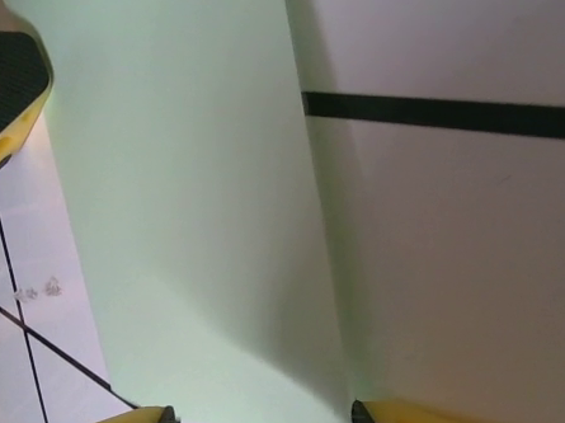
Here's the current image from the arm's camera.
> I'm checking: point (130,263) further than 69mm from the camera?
Yes.
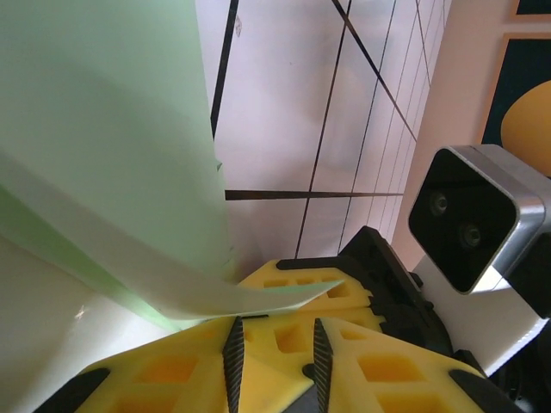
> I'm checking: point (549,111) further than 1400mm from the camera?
No.
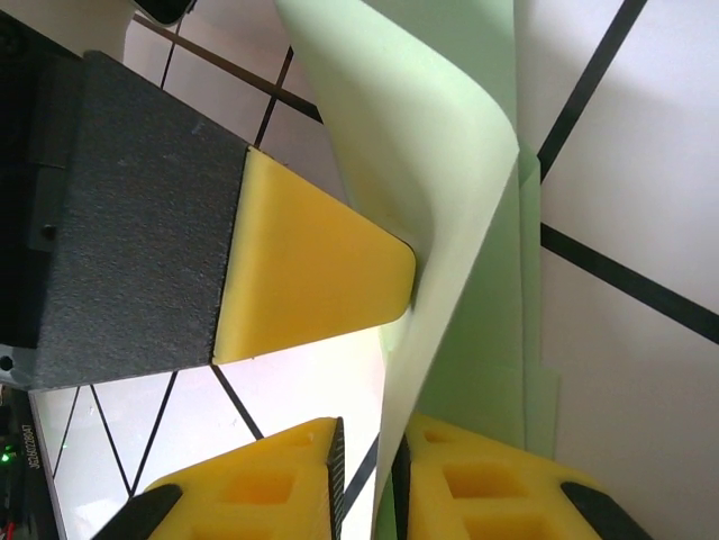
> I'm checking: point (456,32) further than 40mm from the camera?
Yes.
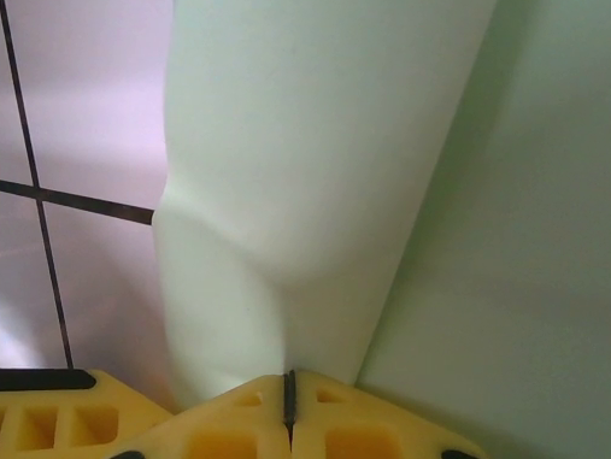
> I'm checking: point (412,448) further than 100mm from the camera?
No.
